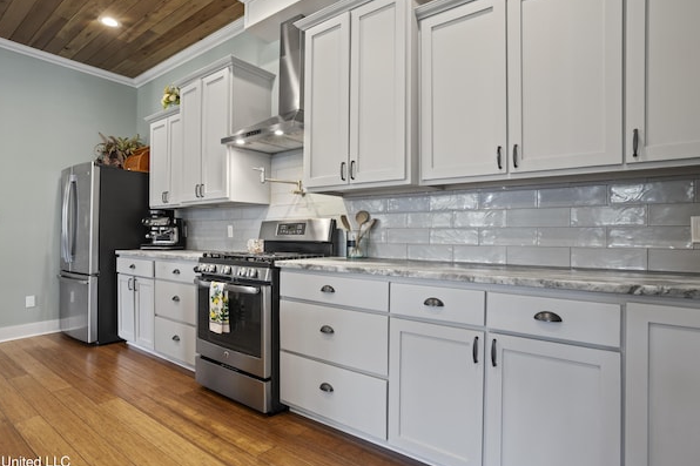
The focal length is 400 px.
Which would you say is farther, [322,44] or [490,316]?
[322,44]

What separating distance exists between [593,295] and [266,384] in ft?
5.88

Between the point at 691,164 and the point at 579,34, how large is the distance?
693 millimetres

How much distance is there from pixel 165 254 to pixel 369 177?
207 centimetres

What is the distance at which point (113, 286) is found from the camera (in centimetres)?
393

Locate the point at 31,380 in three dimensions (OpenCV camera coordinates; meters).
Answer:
(-2.35, 1.09, 2.89)

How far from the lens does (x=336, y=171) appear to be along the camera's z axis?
249 cm

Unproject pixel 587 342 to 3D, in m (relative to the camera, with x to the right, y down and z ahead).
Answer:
(0.84, 0.38, 1.42)

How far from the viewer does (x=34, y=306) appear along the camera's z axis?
165 inches

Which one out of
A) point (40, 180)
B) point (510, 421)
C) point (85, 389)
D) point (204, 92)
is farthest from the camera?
point (40, 180)

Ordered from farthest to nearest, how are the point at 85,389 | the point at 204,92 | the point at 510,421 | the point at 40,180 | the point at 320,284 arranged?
the point at 40,180 > the point at 204,92 > the point at 85,389 > the point at 320,284 > the point at 510,421

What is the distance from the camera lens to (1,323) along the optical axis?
13.0ft

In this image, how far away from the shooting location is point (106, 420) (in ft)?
7.52

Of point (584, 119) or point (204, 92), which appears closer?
point (584, 119)

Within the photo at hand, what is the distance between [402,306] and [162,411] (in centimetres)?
168

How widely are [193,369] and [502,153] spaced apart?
2.72 m

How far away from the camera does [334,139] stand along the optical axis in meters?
2.50

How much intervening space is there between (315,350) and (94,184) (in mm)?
2993

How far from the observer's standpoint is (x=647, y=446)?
132 centimetres

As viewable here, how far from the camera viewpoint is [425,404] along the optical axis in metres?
1.80

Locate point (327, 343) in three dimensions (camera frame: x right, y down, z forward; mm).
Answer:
(-125, 600, 2166)

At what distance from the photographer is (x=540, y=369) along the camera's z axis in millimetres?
1508

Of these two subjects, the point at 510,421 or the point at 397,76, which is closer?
the point at 510,421
